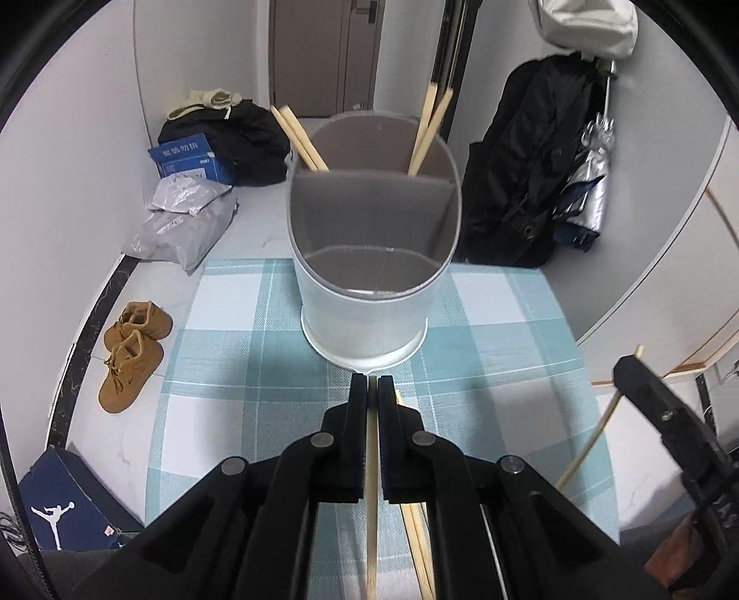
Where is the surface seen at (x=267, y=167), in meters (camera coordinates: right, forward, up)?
(-0.446, 1.077, 0.646)

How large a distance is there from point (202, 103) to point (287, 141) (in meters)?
0.436

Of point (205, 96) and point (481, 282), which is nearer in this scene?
point (481, 282)

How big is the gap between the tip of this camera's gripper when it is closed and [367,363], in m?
0.100

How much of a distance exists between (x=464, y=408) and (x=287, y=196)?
0.704ft

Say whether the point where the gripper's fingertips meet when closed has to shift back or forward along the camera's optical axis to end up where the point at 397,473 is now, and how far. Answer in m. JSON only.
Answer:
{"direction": "back", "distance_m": 0.063}

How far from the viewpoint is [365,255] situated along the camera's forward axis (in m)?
0.171

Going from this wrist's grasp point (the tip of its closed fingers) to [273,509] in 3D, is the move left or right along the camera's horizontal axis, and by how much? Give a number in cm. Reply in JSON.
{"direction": "left", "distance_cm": 2.1}

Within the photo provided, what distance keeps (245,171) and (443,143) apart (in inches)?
46.34

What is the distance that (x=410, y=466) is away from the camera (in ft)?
0.227

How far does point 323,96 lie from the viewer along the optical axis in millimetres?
1782

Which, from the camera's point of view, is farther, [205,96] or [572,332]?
[205,96]

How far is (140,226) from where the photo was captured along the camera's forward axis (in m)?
0.794

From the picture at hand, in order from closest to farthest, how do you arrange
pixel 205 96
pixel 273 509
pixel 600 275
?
pixel 273 509, pixel 600 275, pixel 205 96

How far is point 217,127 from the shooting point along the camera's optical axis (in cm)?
79.9

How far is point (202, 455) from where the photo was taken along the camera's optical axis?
0.588 ft

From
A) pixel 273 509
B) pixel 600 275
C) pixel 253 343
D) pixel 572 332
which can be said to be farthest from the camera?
pixel 572 332

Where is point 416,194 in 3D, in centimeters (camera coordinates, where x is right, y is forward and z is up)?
(3.1, 17.5, 8.0)

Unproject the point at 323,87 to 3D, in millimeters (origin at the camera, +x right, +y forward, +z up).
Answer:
(-367, 1717, 1809)

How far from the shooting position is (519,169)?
0.344m

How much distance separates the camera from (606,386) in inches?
23.33

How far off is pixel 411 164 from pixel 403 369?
0.169 metres

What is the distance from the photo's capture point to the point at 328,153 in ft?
0.568

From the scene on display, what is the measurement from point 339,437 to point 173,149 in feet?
4.060

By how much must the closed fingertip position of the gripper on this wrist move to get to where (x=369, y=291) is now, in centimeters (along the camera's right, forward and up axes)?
(0.0, 4.1, 4.9)

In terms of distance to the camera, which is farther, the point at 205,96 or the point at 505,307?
the point at 205,96

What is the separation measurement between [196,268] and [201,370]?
30.88 inches
